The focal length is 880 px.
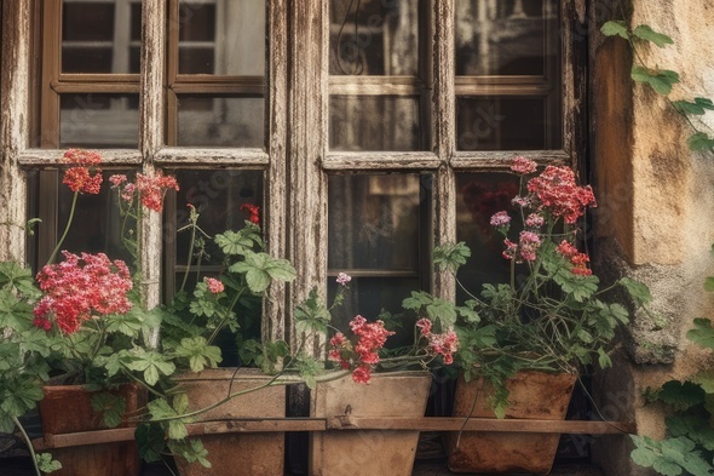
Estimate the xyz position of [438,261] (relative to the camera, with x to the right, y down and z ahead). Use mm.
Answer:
(190, 53, 2099)

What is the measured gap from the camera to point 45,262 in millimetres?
2291

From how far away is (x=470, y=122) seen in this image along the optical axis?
242 cm

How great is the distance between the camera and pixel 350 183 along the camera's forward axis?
2355 mm

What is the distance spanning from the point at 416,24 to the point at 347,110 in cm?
32

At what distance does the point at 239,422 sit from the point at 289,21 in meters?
1.03

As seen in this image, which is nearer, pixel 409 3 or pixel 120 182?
pixel 120 182

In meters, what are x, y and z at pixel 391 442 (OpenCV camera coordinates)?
(0.08, 0.47, 2.07)

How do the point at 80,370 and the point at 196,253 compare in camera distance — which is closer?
the point at 80,370

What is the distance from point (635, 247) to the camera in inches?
83.4

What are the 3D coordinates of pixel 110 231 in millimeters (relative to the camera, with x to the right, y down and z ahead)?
(-664, -16, 2345)

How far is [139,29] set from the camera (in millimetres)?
2392

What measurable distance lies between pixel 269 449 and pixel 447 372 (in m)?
0.49

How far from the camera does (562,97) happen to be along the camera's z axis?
2.36 meters

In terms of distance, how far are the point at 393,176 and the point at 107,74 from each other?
0.84 metres

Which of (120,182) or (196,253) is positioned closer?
(120,182)

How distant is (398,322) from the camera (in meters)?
2.17

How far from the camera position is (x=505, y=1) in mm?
2467

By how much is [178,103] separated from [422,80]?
2.22 ft

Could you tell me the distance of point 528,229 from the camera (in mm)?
2294

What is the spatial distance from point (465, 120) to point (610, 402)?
2.67 ft
